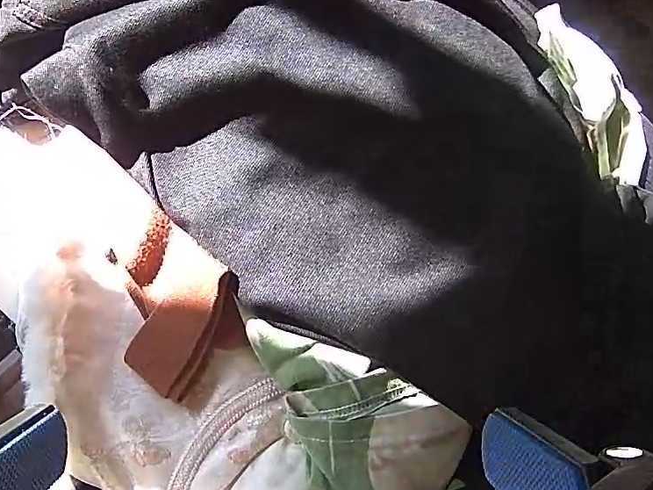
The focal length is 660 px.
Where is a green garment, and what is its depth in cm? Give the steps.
Pixel: (380, 445)
Edge pixels: (306, 453), (464, 422)
Size in pixels = sqrt((464 - 306)^2 + (453 - 422)^2) = 161 px
Real size: about 9.3 cm
Depth = focal length * real size / size in pixels = 660 * 9.3 / 161 = 38.1 cm
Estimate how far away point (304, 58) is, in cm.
36.1
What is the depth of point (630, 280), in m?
0.381
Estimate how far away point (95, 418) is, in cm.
38.8
